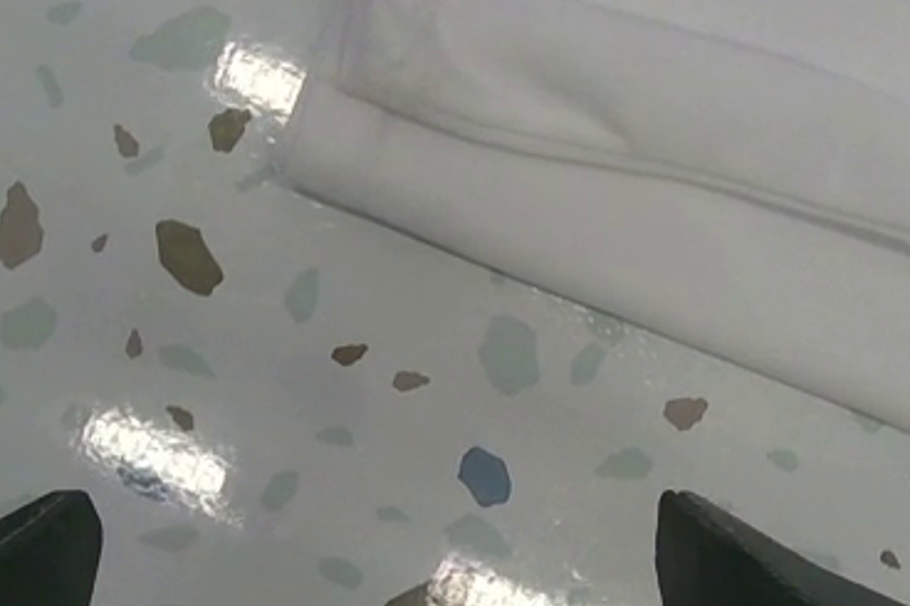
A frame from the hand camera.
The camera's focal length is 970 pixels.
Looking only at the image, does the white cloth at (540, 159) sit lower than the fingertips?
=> No.
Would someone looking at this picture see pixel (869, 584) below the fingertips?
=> Yes.
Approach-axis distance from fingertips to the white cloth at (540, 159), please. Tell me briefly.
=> The white cloth at (540, 159) is 11.3 cm ahead.
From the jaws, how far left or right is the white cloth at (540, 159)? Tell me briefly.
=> Close to 3.7 cm to the right.
